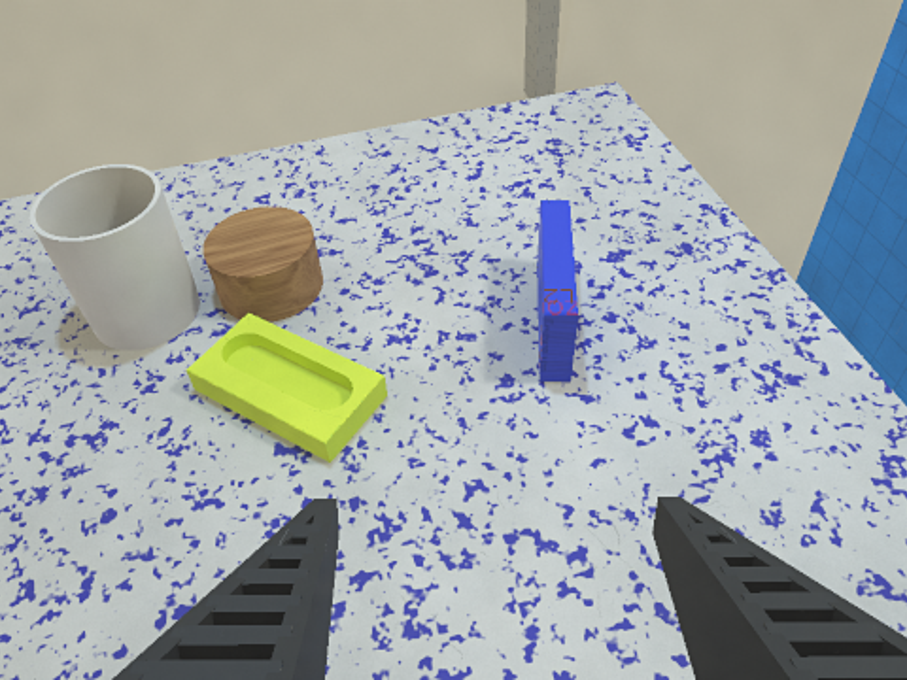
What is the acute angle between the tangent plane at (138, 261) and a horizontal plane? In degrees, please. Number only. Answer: 89
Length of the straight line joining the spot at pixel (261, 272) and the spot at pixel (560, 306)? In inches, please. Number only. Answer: 6.0
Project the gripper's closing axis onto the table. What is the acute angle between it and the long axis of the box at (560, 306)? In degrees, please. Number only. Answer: 85
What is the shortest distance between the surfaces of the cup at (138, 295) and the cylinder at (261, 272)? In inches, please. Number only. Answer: 0.4
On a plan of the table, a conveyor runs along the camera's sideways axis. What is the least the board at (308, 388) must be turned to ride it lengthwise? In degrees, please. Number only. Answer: 32
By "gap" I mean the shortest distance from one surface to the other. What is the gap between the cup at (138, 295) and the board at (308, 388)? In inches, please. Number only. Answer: 1.4
